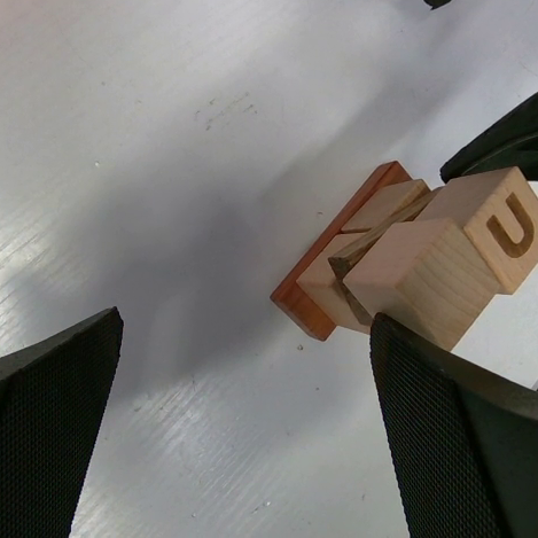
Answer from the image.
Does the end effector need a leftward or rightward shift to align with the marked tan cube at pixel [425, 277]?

Right.

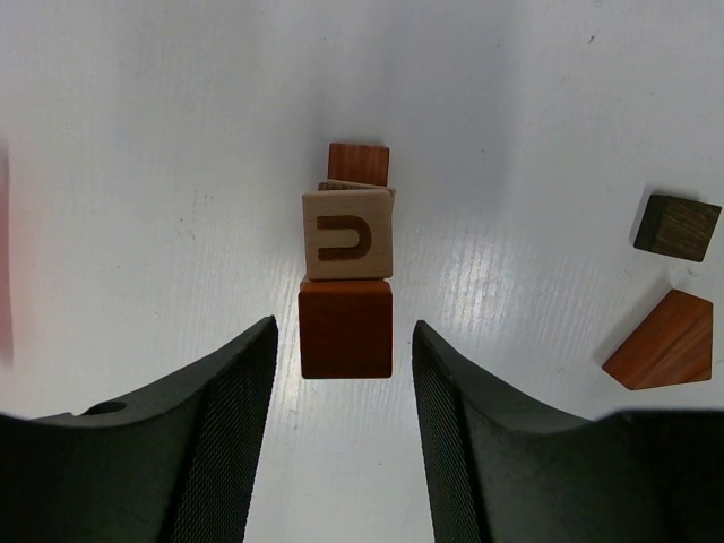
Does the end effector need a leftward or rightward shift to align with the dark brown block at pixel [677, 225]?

Right.

